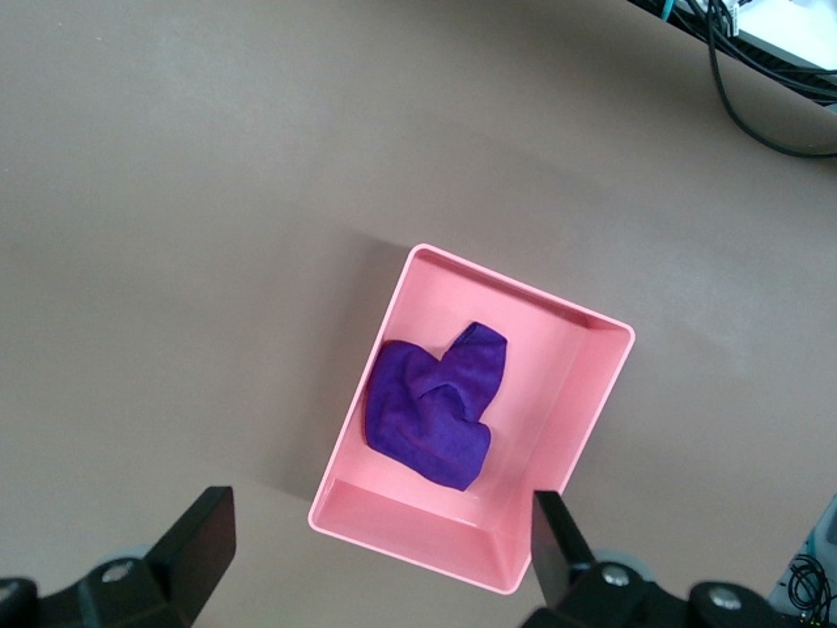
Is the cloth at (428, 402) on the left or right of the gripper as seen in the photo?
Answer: right
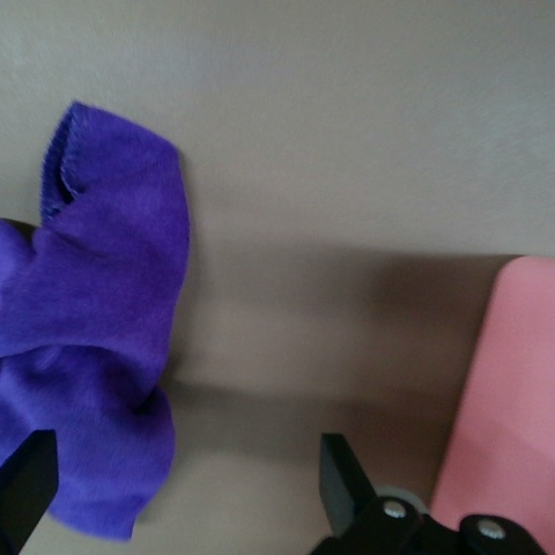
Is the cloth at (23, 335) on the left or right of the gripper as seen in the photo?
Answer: left
